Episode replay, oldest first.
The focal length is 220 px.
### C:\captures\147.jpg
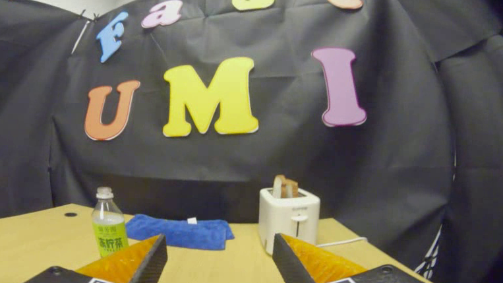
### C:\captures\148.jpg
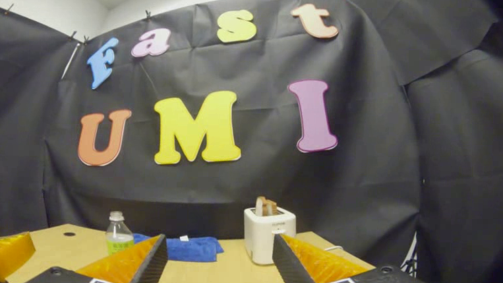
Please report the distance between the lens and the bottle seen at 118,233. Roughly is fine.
That's 0.33 m.
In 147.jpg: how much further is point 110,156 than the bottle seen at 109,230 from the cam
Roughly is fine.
My estimate is 0.46 m.
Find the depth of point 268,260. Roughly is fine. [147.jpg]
0.41 m.
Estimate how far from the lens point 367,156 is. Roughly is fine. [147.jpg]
Looks like 0.61 m.
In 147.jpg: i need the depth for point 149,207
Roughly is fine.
Somewhere near 0.69 m.
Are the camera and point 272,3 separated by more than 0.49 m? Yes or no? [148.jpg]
Yes.
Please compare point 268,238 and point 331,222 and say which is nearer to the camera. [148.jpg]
Looks like point 268,238.
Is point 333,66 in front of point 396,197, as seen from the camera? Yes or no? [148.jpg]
No.
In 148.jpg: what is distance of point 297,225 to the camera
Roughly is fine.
Close to 0.75 m.
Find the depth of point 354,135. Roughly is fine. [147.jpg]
It's 0.62 m away.
